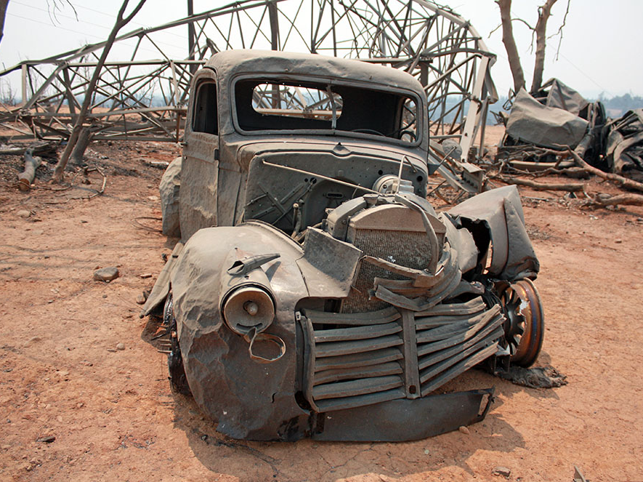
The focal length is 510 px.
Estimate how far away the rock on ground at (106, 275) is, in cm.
475.4
